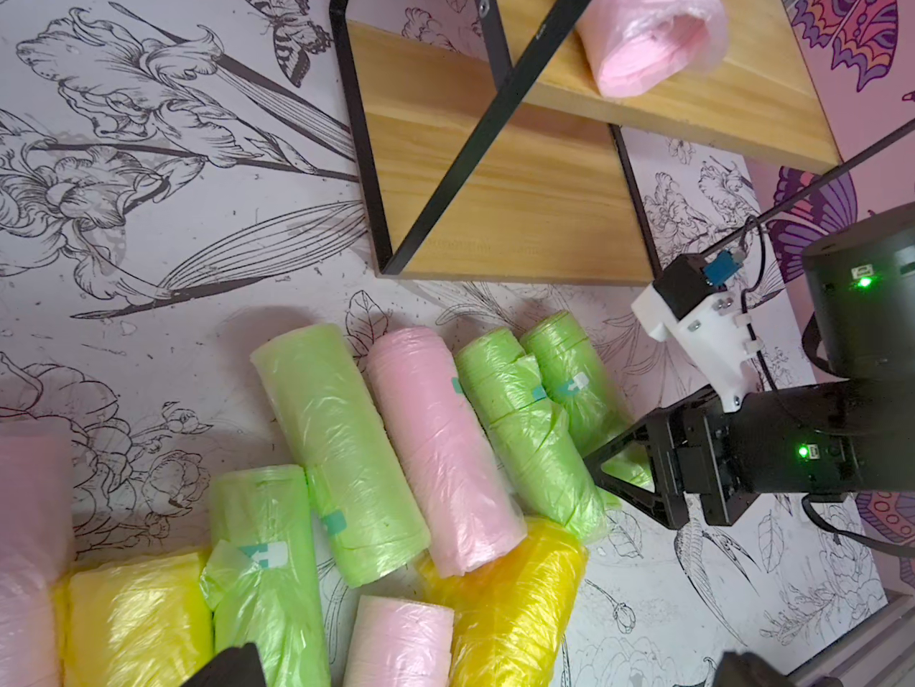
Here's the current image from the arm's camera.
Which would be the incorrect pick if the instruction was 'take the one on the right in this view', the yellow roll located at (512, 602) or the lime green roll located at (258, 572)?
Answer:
the lime green roll
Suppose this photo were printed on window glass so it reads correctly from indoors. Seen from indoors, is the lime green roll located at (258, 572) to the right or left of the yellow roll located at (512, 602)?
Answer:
left
